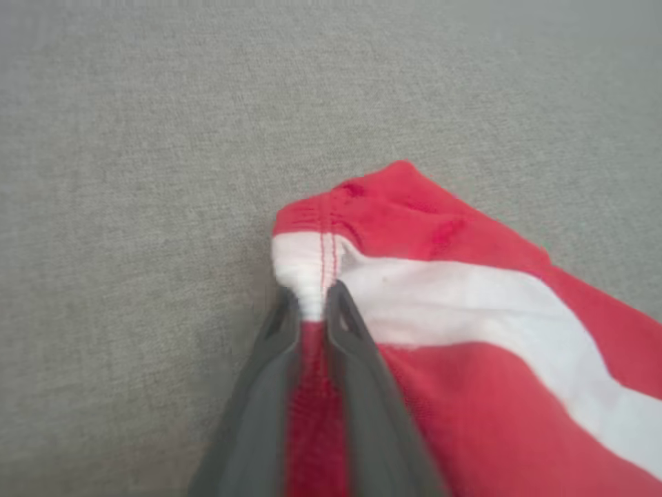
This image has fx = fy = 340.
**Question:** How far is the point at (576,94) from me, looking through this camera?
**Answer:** Roughly 22.0 centimeters.

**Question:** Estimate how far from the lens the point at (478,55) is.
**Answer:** It's roughly 20.4 centimeters from the lens.

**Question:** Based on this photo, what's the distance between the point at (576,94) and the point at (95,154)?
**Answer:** It's about 26.9 centimeters.

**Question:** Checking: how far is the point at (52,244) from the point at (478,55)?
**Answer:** Estimated: 23.1 centimeters.

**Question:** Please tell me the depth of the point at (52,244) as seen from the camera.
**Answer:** About 9.9 centimeters from the camera.

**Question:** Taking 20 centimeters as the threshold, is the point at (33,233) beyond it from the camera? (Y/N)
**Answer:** N

